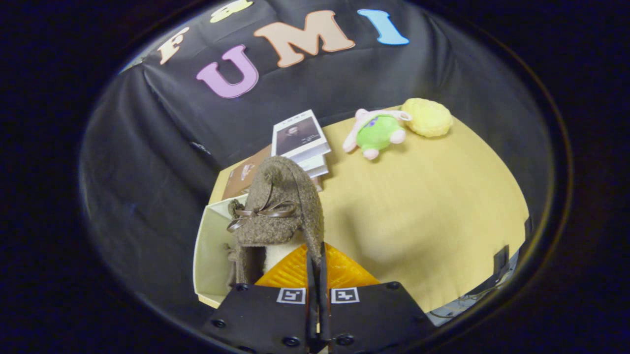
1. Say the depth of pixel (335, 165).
~500 mm
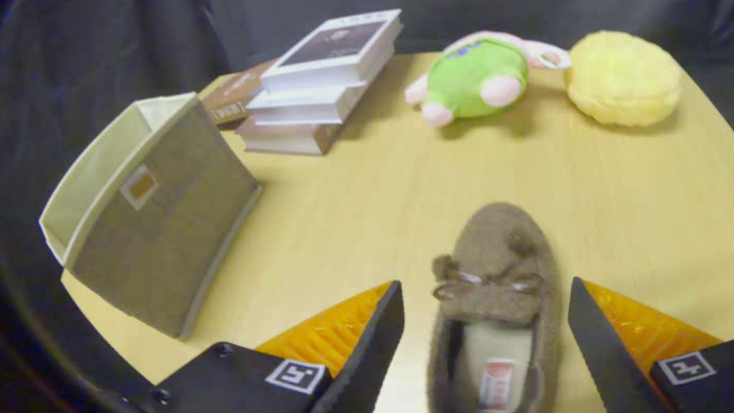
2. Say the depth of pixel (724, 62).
~388 mm
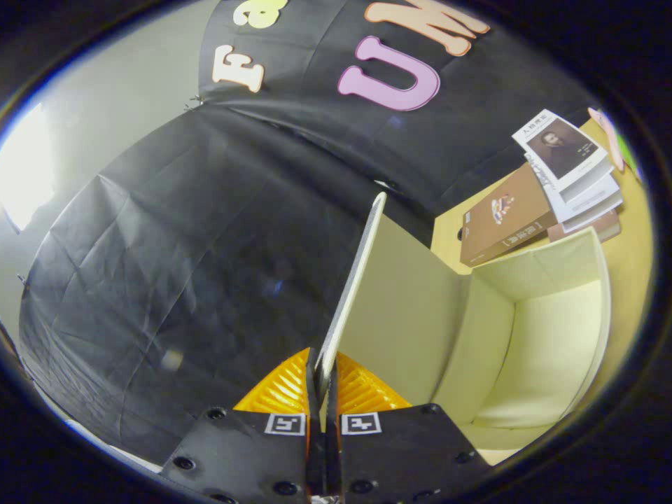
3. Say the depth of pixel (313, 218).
~742 mm
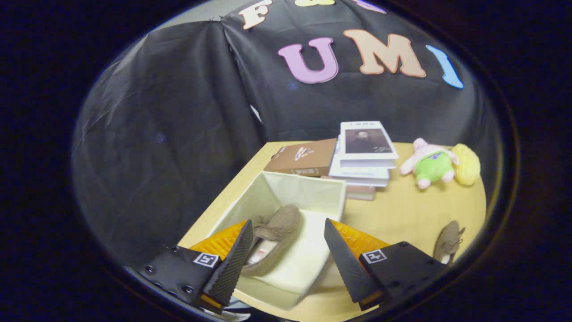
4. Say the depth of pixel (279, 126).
~955 mm
